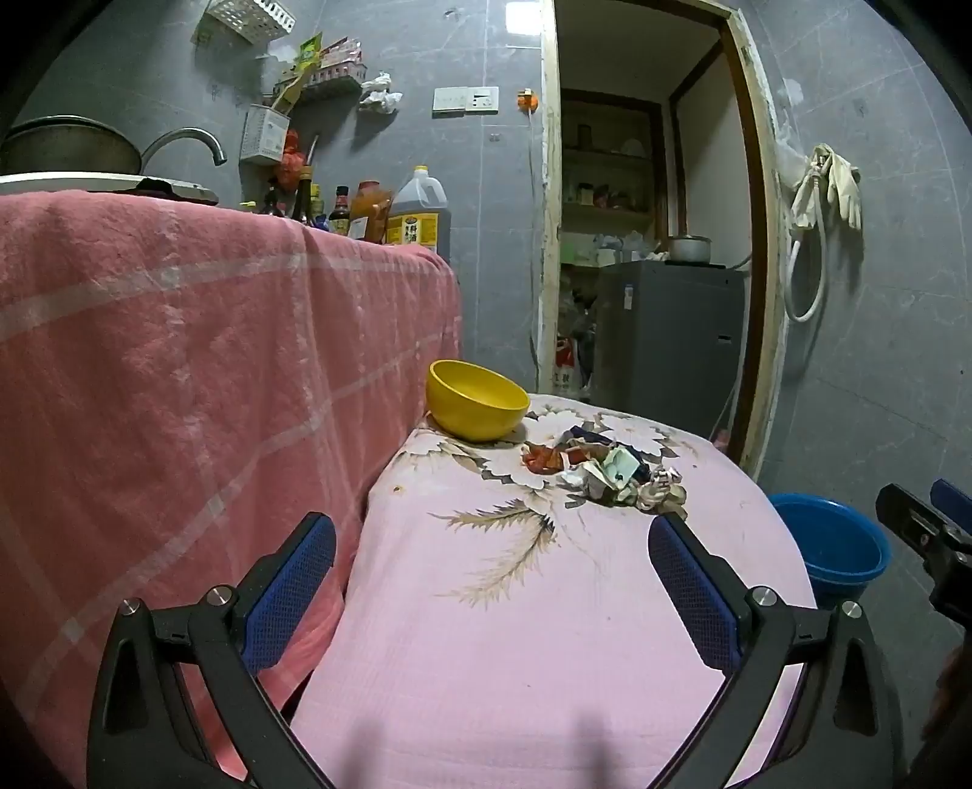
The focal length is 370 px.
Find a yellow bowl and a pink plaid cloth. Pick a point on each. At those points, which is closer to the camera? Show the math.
Yellow bowl: pixel (477, 403), depth ≈ 42.7 cm
Pink plaid cloth: pixel (211, 376), depth ≈ 13.8 cm
Compare the depths: 13.8 < 42.7
Closer: pink plaid cloth
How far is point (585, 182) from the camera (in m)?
1.898
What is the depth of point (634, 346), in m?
1.269
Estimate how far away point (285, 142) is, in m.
0.689
